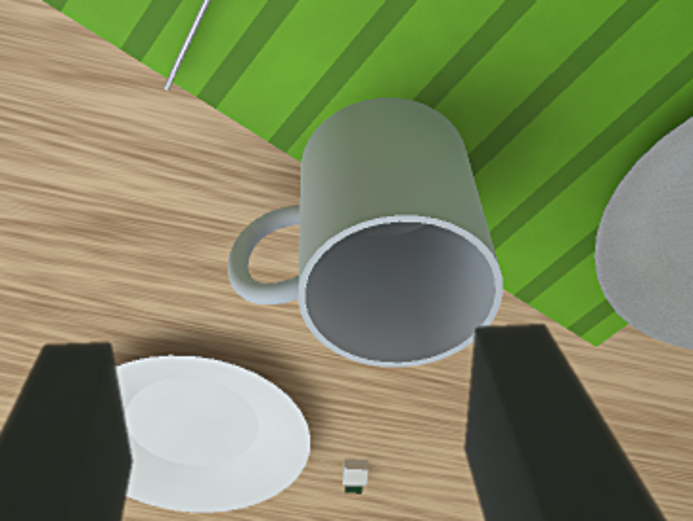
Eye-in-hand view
Tell me how far into the scene the mug at x=389, y=267 sits, measured from the camera. It's 16.8 in away.
What depth does the camera see the spot at pixel x=655, y=215 at? Close to 17.4 in.
Now find how far the spot at pixel x=144, y=56 is from the mug at x=389, y=267. Roughly 6.4 in in a straight line.
